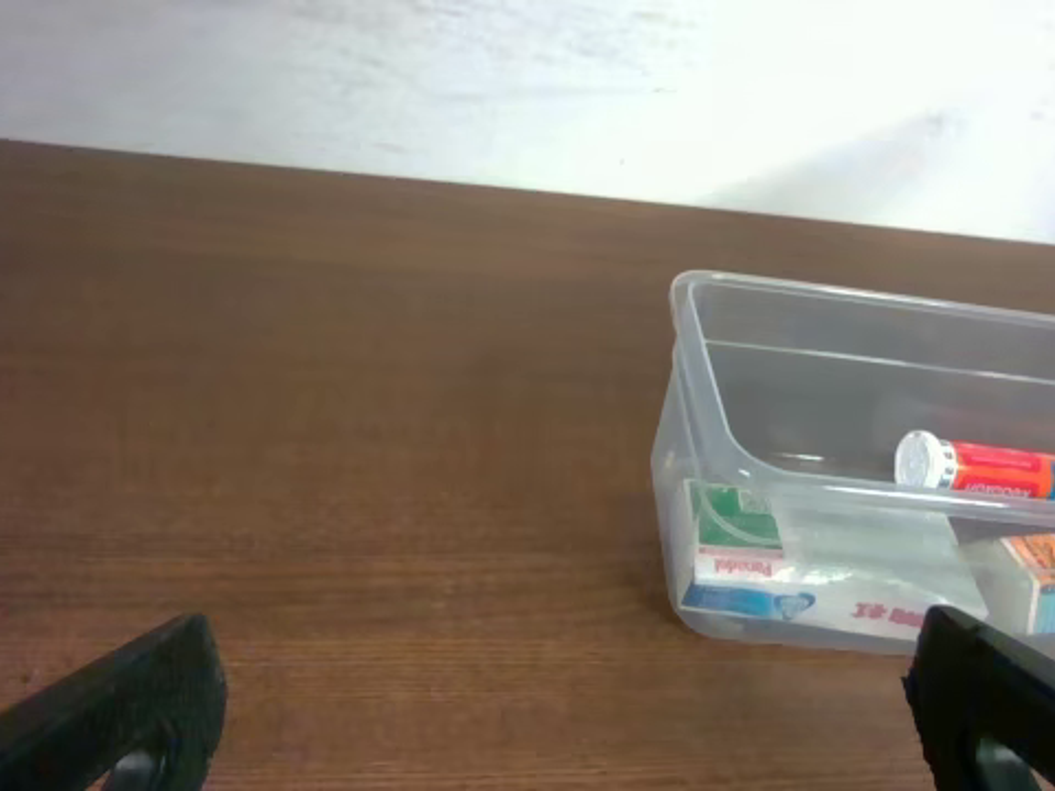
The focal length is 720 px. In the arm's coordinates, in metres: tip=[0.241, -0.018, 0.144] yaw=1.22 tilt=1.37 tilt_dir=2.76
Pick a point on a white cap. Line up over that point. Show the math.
White cap: at (926, 458)
Where the gripper would land: below the image
Gap right in the image ≈ 0.198 m
Gap up in the image ≈ 0.207 m
Image right, in the arm's axes = (cos(yaw), sin(yaw)) = (cos(1.22), sin(1.22)) = (0.344, 0.939)
Image up, in the arm's axes = (-sin(yaw), cos(yaw)) = (-0.939, 0.344)
Move = gap right × image right + gap up × image up = 0.198 × (0.344, 0.939) + 0.207 × (-0.939, 0.344) = (-0.126, 0.257) m
Goal = tip + move = (0.241, -0.018) + (-0.126, 0.257) = (0.115, 0.239) m
Distance to move = √((-0.126)² + 0.257²) = 0.286 m
Lined up already (within 0.02 m)? 0.286 ≥ 0.02, so no
